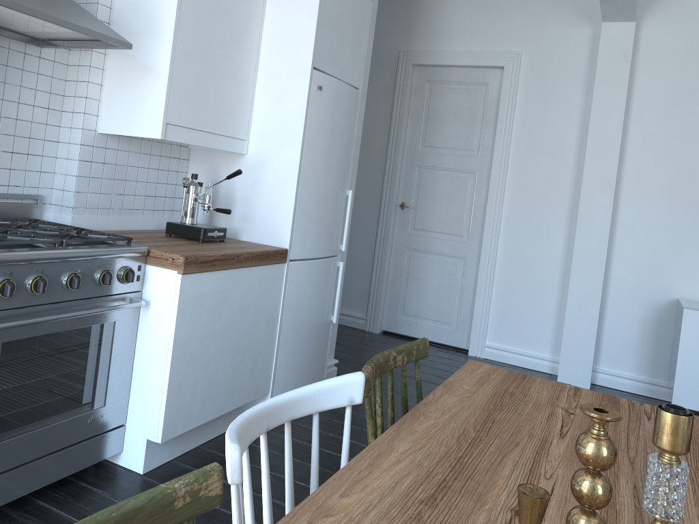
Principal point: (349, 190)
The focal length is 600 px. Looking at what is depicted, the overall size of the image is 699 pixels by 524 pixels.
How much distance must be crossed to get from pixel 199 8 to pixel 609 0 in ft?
8.95

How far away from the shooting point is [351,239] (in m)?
5.38

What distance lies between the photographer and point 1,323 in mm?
1823

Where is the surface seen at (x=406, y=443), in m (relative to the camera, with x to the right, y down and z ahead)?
(0.12, 0.52, 1.23)

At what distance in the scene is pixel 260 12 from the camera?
3136 mm

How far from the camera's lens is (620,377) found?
439 cm

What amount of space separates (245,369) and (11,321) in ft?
3.82

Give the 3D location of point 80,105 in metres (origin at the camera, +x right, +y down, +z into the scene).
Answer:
(-1.21, -0.38, 2.69)

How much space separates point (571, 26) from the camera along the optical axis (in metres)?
4.67

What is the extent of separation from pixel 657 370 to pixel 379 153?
2.72 m

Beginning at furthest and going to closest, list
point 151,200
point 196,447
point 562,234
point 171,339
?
point 562,234
point 151,200
point 196,447
point 171,339

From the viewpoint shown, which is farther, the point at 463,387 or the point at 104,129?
the point at 104,129

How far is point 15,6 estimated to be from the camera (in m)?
1.94

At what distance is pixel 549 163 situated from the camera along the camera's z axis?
469cm

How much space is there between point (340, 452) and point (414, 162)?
114 inches

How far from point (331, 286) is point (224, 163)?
3.10 feet

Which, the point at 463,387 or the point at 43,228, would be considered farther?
the point at 43,228

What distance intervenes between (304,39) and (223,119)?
0.58 meters

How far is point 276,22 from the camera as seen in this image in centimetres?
314

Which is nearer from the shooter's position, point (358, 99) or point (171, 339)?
point (171, 339)

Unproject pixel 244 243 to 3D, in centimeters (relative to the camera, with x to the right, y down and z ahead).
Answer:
(-53, 27, 301)

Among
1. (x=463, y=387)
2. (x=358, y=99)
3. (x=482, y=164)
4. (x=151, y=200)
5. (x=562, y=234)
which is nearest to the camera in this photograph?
(x=463, y=387)

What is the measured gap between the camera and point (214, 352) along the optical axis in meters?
2.59
